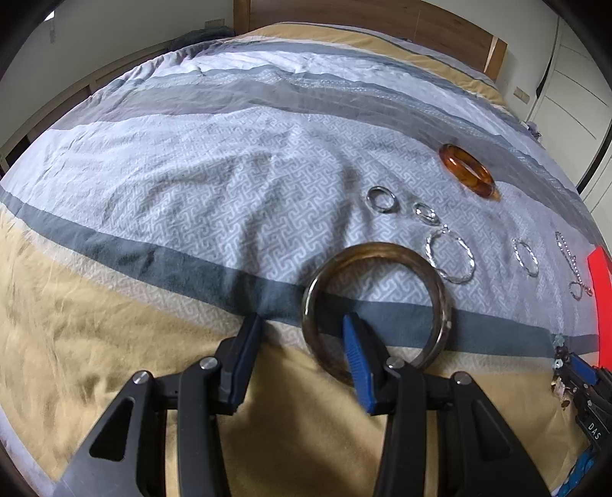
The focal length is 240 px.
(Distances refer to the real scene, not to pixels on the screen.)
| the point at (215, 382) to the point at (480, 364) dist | 0.131 m |
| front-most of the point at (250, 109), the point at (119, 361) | the point at (119, 361) |
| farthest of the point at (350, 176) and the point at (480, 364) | the point at (350, 176) |
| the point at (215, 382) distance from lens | 0.068 m |
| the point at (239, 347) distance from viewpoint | 0.082 m |
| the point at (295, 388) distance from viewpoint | 0.086 m |
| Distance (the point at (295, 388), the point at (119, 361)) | 0.088 m |
